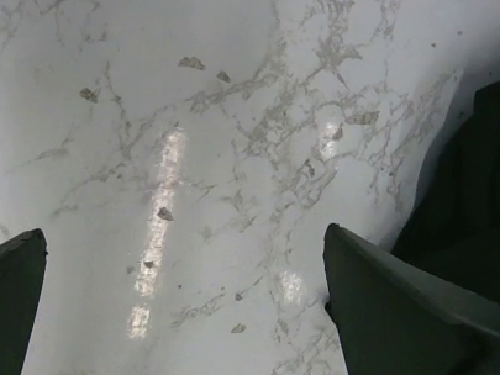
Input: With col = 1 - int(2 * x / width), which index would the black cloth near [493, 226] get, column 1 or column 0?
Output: column 0
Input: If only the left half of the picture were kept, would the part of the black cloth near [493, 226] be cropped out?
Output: yes
